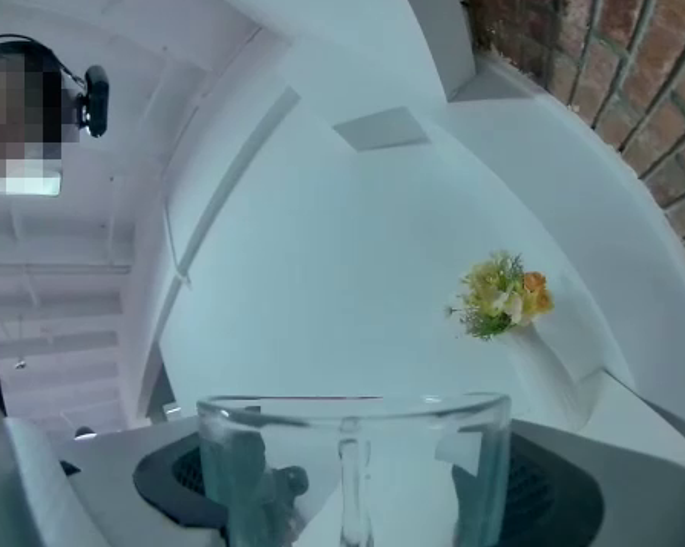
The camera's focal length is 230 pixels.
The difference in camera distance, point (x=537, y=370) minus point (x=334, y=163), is -46.0 cm.
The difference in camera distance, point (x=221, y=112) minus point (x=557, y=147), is 88.1 cm.
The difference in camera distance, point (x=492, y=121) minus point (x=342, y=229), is -36.0 cm.
